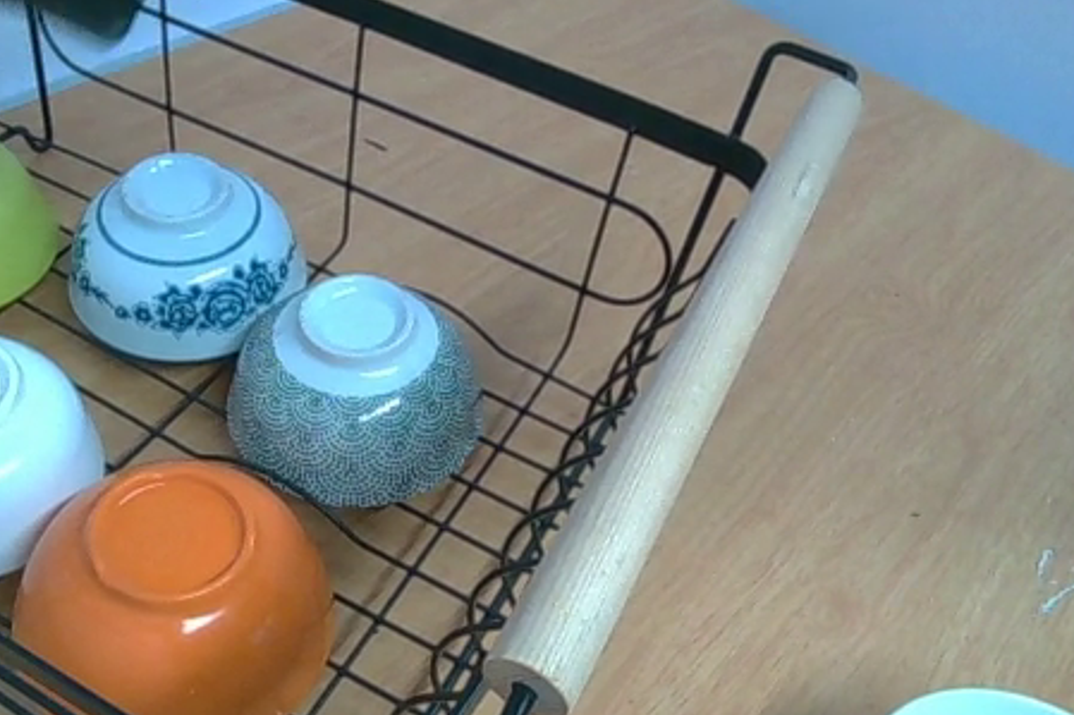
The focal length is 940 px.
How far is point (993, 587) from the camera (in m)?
0.428
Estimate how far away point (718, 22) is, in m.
0.761
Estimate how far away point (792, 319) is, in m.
0.532
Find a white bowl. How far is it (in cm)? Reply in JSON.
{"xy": [182, 252], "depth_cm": 42.4}
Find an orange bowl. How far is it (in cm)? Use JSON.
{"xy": [173, 591], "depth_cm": 30.3}
